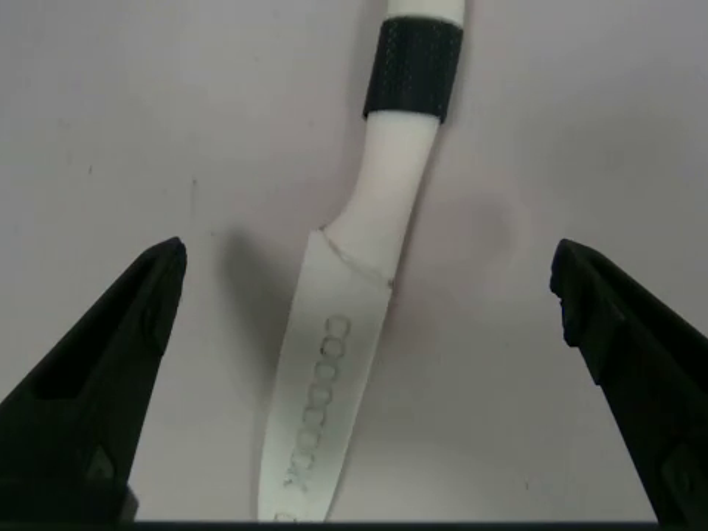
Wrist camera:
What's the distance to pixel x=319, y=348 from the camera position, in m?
0.142 m
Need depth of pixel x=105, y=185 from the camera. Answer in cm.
14.3 cm
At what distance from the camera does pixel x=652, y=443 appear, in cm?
8.4 cm
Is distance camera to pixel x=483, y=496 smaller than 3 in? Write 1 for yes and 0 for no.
0
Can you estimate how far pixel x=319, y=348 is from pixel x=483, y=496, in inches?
2.9 in
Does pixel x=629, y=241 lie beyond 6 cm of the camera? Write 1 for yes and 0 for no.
1
